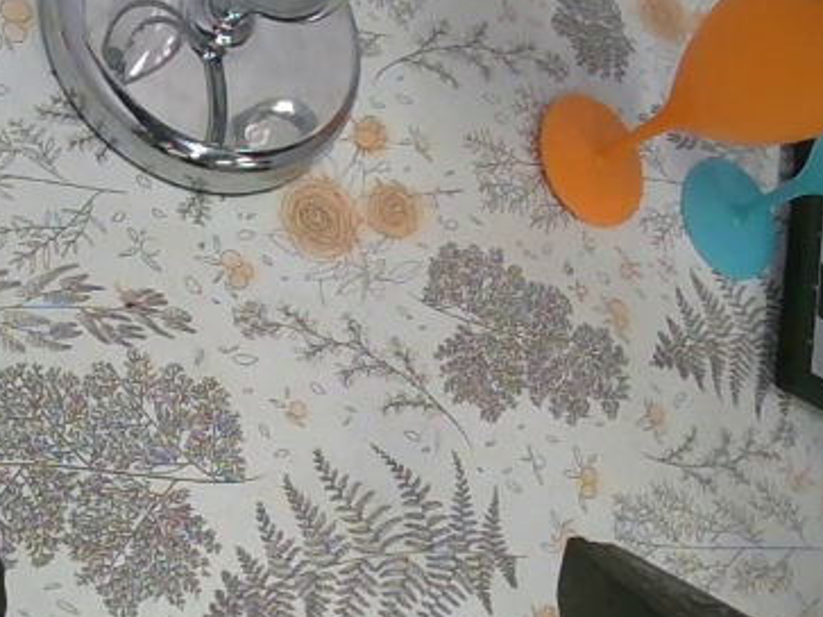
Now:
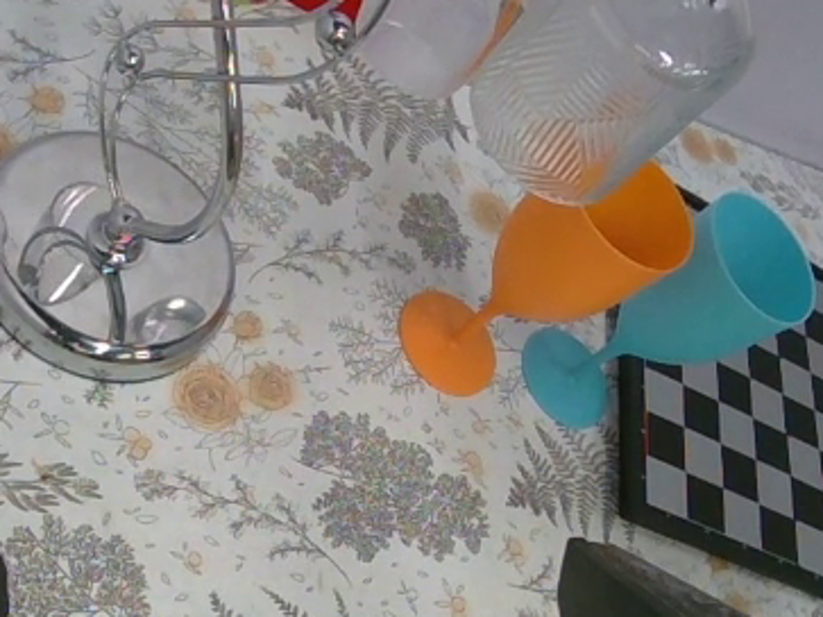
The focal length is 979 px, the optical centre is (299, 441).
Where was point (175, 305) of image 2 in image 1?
[282, 107]
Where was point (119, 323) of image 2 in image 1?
[219, 122]
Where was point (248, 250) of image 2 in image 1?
[375, 41]
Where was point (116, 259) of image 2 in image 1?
[220, 42]
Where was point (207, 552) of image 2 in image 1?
[312, 402]
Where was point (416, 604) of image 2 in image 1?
[542, 473]
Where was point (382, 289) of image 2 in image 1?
[527, 98]
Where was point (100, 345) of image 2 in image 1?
[197, 148]
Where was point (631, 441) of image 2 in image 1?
[799, 297]
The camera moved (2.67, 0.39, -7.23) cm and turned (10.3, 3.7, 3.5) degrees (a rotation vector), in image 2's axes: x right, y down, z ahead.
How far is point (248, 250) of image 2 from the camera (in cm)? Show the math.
Same point in image 1: (375, 41)
Lens distortion: small
Without the rotation = (375, 41) rotated by (-10.3, -3.7, -3.5) degrees = (291, 233)
Disparity in x = 291 − 248 = 43 px
Pixels from centre = 291 − 299 = -8 px
Depth = (focal length × move right − pixels from centre × move ahead) / disparity = (979 × 2.67 − (-8) × (-7.23)) / 43 = (2613.93 − 57.84) / 43 = 2556.09 / 43 = 59.4 cm
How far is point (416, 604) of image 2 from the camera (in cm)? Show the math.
Same point in image 1: (542, 473)
Lens distortion: small
Without the rotation = (542, 473) rotated by (-10.3, -3.7, -3.5) degrees = (487, 637)
Disparity in x = 487 − 416 = 71 px
Pixels from centre = 487 − 299 = 188 px
Depth = (focal length × move right − pixels from centre × move ahead) / disparity = (979 × 2.67 − 188 × (-7.23)) / 71 = (2613.93 − (-1359.24)) / 71 = 3973.17 / 71 = 56.0 cm
